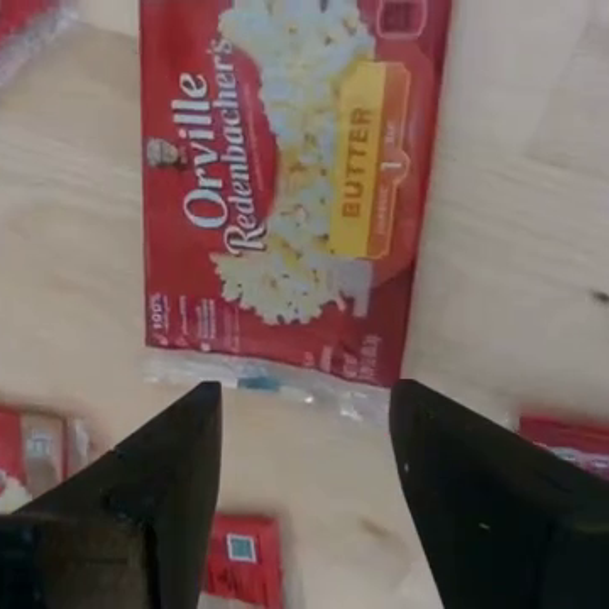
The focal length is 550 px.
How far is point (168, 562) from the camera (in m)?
0.07
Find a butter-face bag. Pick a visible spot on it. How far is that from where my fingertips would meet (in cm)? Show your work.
Where the fingertips would meet: pixel (303, 401), depth: about 10.9 cm
Butter-face bag: pixel (291, 178), depth: about 18.6 cm
Ahead = object depth - fingertip depth = 18.6 - 10.9 = 7.7 cm
Right of the fingertips: about 0.3 cm
Down from the fingertips: about -6.3 cm
Distance = sqrt(ahead^2 + right^2 + down^2) = sqrt(7.7^2 + 0.3^2 + (-6.3)^2) = 10.0 cm
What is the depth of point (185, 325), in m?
0.22
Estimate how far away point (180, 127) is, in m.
0.19
